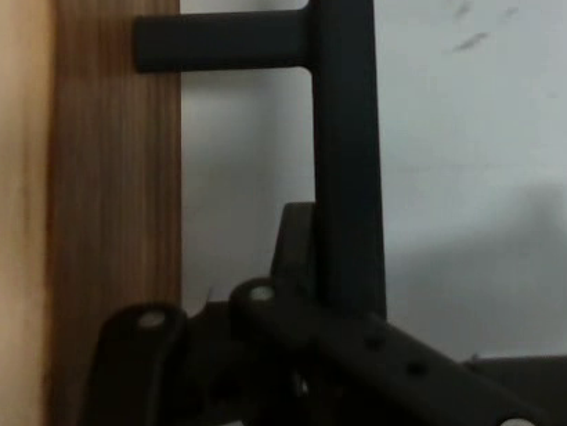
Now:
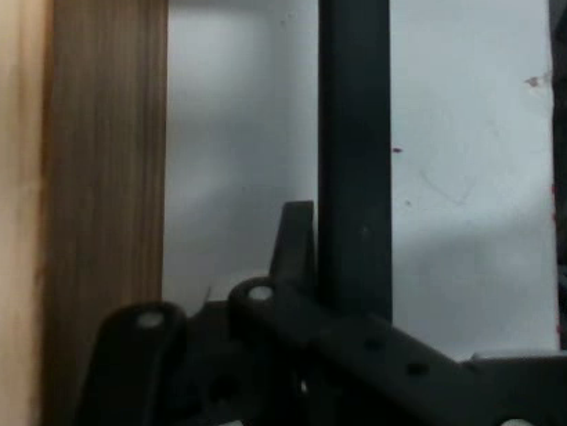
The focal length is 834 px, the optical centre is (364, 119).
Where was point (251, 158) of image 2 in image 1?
[530, 225]
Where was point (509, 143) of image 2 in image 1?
out of view
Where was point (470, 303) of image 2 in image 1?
out of view
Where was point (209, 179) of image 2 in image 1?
[492, 246]
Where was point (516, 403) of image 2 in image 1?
on the gripper
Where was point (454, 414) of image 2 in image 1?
on the gripper
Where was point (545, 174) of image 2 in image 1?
out of view
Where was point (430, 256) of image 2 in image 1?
out of view
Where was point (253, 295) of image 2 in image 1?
on the gripper
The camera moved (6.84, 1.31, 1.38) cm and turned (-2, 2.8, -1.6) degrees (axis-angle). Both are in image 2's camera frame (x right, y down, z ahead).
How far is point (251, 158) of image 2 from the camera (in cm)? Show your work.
Match in image 1: (530, 225)
Lens distortion: small
Corrected for the turn = (530, 225) rotated by (2, -2.8, 1.6) degrees = (485, 199)
Parallax in x = 485 - 251 = 234 px
Pixels from centre = 485 - 364 = 121 px
Depth = (focal length · move right - pixels from centre · move ahead) / parallax = (834 · 6.84 - 121 · 1.38) / 234 = (5704.56 - 166.98) / 234 = 5537.58 / 234 = 23.7 cm
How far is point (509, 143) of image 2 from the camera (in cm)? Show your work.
Match in image 1: out of view, so can't triangulate
Depth by eye ≈ 24.4 cm
